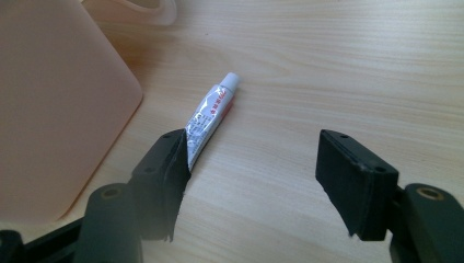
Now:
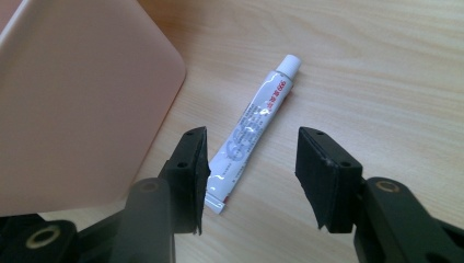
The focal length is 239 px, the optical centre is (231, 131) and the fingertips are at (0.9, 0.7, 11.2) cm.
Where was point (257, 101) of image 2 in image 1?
[202, 109]
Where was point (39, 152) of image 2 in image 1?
out of view
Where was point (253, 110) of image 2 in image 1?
[198, 116]
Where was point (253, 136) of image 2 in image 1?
[199, 140]
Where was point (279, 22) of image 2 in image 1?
[224, 55]
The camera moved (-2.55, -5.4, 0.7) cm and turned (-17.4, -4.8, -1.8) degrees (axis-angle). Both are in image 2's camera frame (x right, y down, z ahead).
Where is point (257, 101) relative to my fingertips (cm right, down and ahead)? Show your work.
Same point in image 1: (202, 109)
Lens distortion: small
With the camera's turn undone = (202, 109) rotated by (17.4, 4.8, 1.8) degrees = (223, 31)
Parallax in y = 31 - 101 = -70 px
Pixels from centre = 31 - 131 = -100 px
Depth = (focal length * move down - pixels from centre * move ahead) / parallax = (239 * (-5.4) - (-100) * 0.7) / (-70) = (-1290.6 - (-70)) / (-70) = -1220.6 / (-70) = 17.4 cm
Right of the camera = (x - centre x) * depth / focal length = (257 - 231) * 17.4 / 239 = 1.9 cm
Down from the camera = (y - centre y) * depth / focal length = (101 - 131) * 17.4 / 239 = -2.2 cm
From the fingertips = (right, down, depth) - fingertips = (1.9, -2.2, 17.4) - (0.9, 0.7, 11.2) = (1.0, -2.9, 6.2) cm
Would the fingertips close on that exact spot? no
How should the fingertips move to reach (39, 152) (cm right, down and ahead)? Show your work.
Same point in image 1: out of view, so can't triangulate
Estimated depth ~ 12.3 cm
Right of the camera = (x - centre x) * depth / focal length = (39 - 231) * 12.3 / 239 = -9.9 cm
Down from the camera = (y - centre y) * depth / focal length = (152 - 131) * 12.3 / 239 = 1.1 cm
From the fingertips = (right, down, depth) - fingertips = (-9.9, 1.1, 12.3) - (0.9, 0.7, 11.2) = (-10.8, 0.4, 1.1) cm
Would the fingertips close on that exact spot? no
